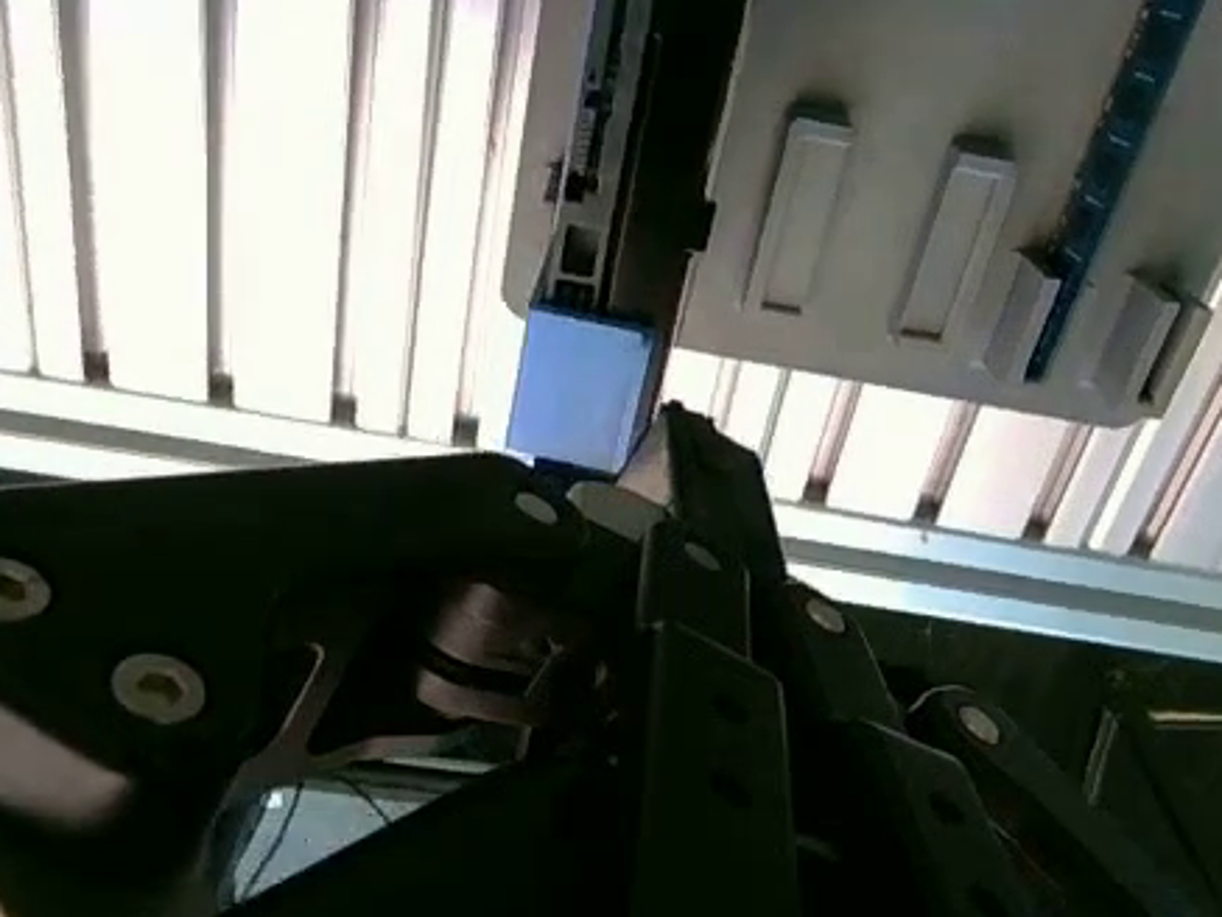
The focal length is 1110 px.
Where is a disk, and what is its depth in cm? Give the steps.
Position in the image: (577, 390)
Opposite edges: (566, 462), (595, 317)
Span in the image = √((595 - 566)² + (462 - 317)²) = 148 px
Physical span ≈ 2.6 cm
Depth = focal length × physical span / span in the image = 1110 × 2.6 / 148 = 19.5 cm
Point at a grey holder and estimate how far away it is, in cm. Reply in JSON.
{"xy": [954, 43], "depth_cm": 29.0}
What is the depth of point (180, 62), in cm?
30.3
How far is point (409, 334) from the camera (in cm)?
34.5
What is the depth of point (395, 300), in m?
0.340
